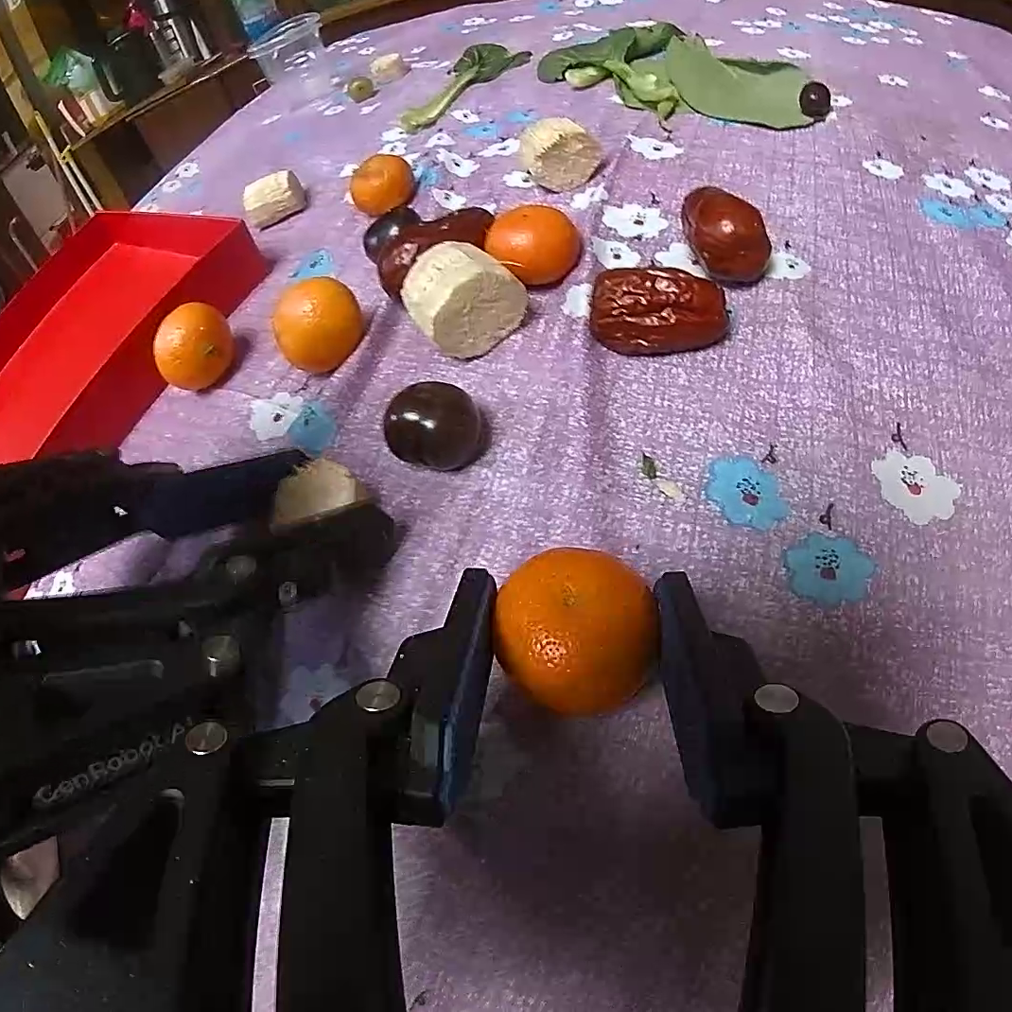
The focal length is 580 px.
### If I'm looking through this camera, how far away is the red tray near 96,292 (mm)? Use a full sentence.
In this image, the depth of the red tray near 96,292 is roughly 298 mm.

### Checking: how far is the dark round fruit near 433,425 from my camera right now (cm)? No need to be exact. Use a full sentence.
The dark round fruit near 433,425 has a depth from the camera of 16 cm.

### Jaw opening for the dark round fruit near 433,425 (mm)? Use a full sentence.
The dark round fruit near 433,425 is roughly 30 mm across.

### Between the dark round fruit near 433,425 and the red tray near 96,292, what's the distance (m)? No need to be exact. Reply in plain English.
Straight-line distance, the dark round fruit near 433,425 to the red tray near 96,292: 0.34 m.

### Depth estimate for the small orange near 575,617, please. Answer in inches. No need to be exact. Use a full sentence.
From where the picture was taken, the small orange near 575,617 is about 4 in away.

